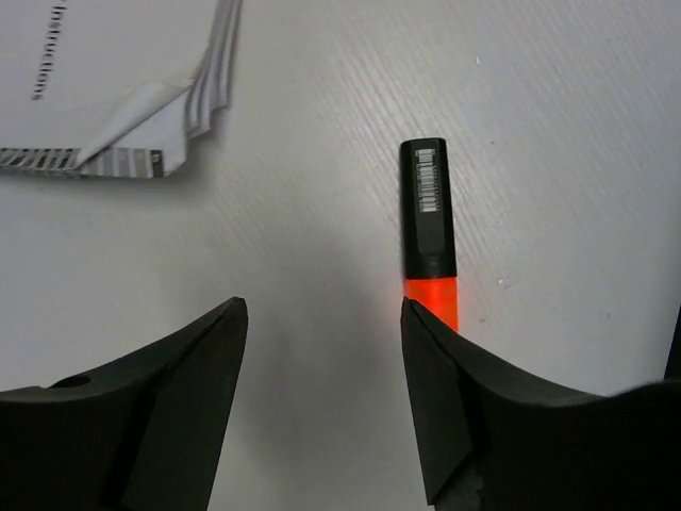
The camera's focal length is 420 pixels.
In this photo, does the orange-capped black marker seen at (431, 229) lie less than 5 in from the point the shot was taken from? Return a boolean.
False
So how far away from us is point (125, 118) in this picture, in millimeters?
From the lens, point (125, 118) is about 189 mm away.
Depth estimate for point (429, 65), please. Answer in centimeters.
Point (429, 65) sits 22.1 cm from the camera.
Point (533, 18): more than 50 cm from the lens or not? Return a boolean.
False
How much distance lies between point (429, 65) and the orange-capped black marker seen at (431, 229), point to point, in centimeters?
The vector from point (429, 65) to the orange-capped black marker seen at (431, 229) has a length of 8.8 cm.
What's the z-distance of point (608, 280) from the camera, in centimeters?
The camera is separated from point (608, 280) by 22.7 cm.
